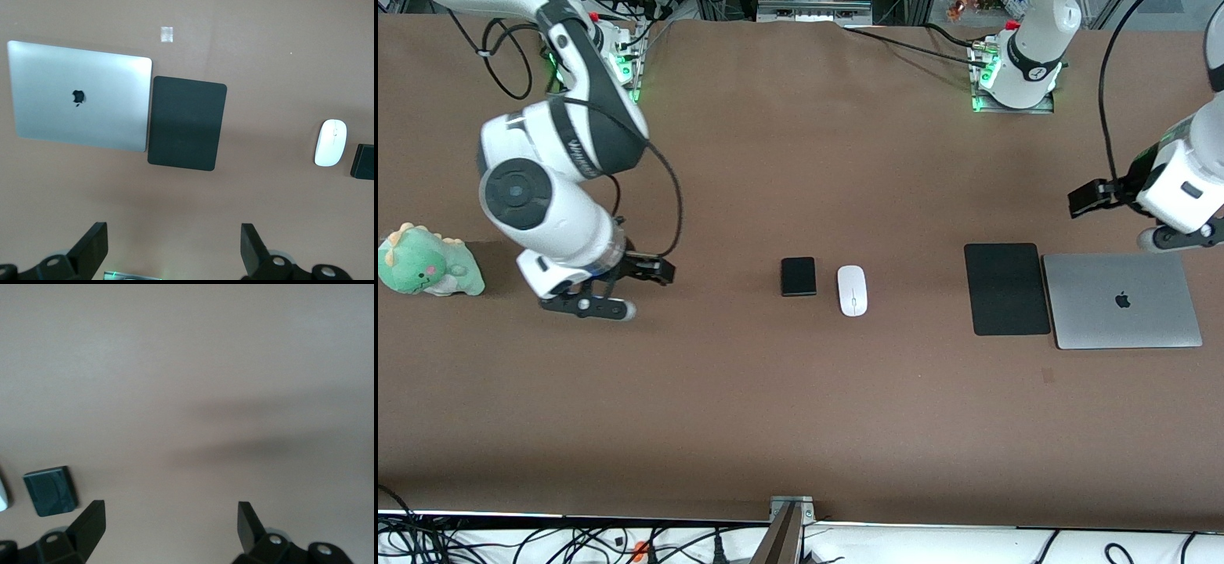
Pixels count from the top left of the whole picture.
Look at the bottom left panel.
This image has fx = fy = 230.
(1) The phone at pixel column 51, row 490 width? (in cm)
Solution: 7.6 centimetres
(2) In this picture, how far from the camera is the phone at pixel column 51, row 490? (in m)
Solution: 0.395 metres
